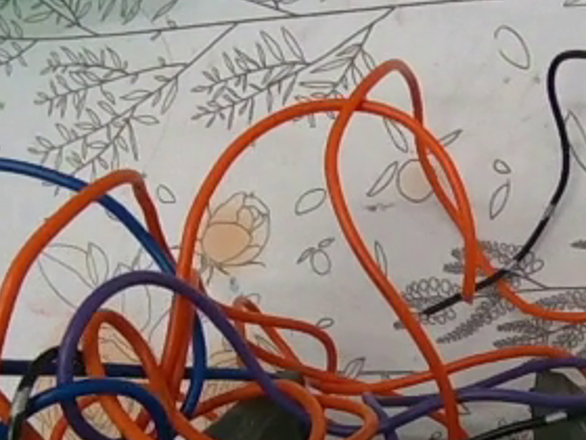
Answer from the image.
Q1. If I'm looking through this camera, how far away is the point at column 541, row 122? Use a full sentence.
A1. Seen from the camera, the point at column 541, row 122 lies at a depth of 16.3 centimeters.

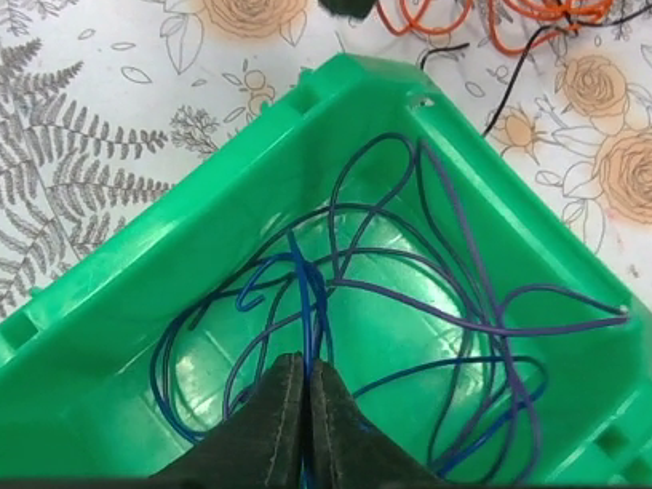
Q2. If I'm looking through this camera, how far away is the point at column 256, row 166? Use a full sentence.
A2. Seen from the camera, the point at column 256, row 166 lies at a depth of 15.7 centimeters.

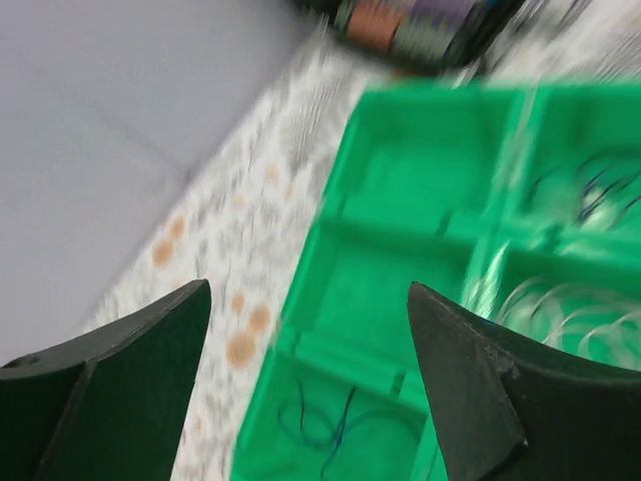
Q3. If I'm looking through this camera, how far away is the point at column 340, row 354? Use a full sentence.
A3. Seen from the camera, the point at column 340, row 354 lies at a depth of 29.7 centimeters.

